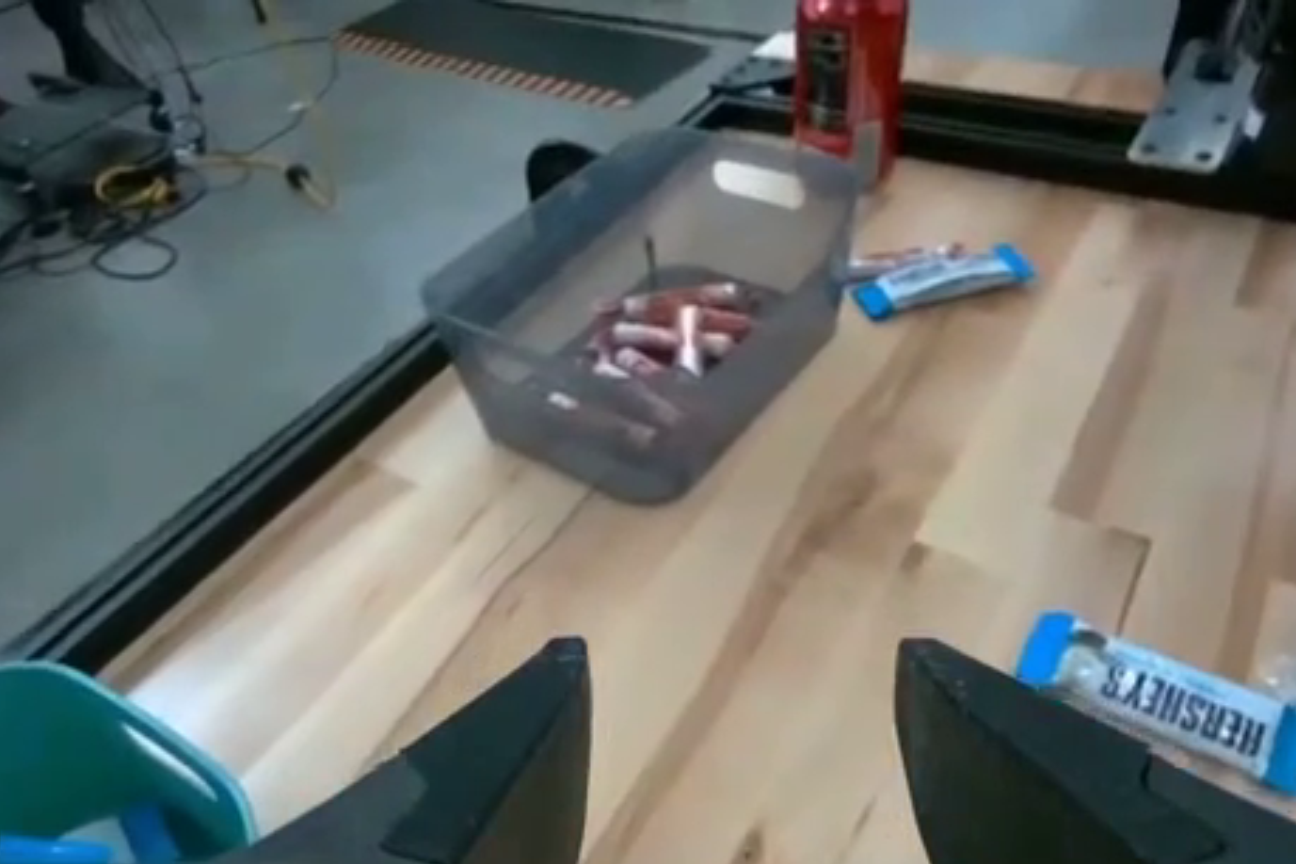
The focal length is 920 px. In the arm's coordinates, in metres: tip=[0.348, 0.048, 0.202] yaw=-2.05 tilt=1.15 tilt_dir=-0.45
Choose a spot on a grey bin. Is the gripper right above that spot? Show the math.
Grey bin: pixel (656, 323)
Going straight down, the gripper lands: below the image
Offset right in the image ≈ -0.025 m
Offset up in the image ≈ 0.360 m
Image right, in the arm's axes = (cos(yaw), sin(yaw)) = (cos(-2.05), sin(-2.05)) = (-0.461, -0.887)
Image up, in the arm's axes = (-sin(yaw), cos(yaw)) = (0.887, -0.461)
Move = offset right × image right + offset up × image up = -0.025 × (-0.461, -0.887) + 0.360 × (0.887, -0.461) = (0.331, -0.144) m
Target = tip + move = (0.348, 0.048) + (0.331, -0.144) = (0.679, -0.096) m
Length of the move = √(0.331² + (-0.144)²) = 0.361 m
Lined up (within 0.02 m)? 0.361 ≥ 0.02, so no
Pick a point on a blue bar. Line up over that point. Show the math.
Blue bar: pixel (1164, 704)
Going straight down, the gripper lands: below the image
Offset right in the image ≈ 0.152 m
Offset up in the image ≈ 0.116 m
Image right, in the arm's axes = (cos(yaw), sin(yaw)) = (cos(-2.05), sin(-2.05)) = (-0.461, -0.887)
Image up, in the arm's axes = (-sin(yaw), cos(yaw)) = (0.887, -0.461)
Move = offset right × image right + offset up × image up = 0.152 × (-0.461, -0.887) + 0.116 × (0.887, -0.461) = (0.033, -0.188) m
Target = tip + move = (0.348, 0.048) + (0.033, -0.188) = (0.381, -0.140) m
Length of the move = √(0.033² + (-0.188)²) = 0.191 m
Lined up already (within 0.02 m)? 0.191 ≥ 0.02, so no
